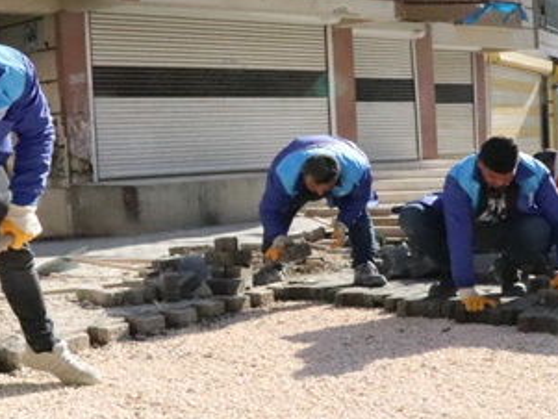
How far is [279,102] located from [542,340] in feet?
31.5

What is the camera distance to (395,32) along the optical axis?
1651cm

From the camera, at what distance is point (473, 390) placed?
4.13 m

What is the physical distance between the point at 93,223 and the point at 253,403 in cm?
819

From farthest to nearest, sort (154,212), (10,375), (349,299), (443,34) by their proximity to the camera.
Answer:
(443,34) → (154,212) → (349,299) → (10,375)

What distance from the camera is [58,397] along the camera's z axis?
4.05m

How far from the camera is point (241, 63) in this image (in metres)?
13.8

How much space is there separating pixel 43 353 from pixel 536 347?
8.14 ft

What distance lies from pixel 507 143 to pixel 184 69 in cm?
819

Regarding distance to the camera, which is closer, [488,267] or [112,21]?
[488,267]

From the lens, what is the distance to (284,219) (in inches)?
281

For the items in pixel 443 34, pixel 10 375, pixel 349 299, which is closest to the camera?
pixel 10 375

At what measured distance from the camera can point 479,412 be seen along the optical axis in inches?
149

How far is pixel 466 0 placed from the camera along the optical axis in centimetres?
1563

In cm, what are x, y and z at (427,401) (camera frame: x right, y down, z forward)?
(59, 77, 395)

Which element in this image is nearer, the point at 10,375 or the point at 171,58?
the point at 10,375

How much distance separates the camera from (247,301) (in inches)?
252

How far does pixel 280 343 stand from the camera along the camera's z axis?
17.2ft

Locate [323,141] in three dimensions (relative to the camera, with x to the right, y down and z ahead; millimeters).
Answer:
(327, -503, 7180)

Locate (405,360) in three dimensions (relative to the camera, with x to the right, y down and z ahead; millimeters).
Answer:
(608, 732, 4744)

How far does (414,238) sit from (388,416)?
2919 mm

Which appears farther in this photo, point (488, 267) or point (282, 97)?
point (282, 97)

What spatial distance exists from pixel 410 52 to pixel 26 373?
528 inches
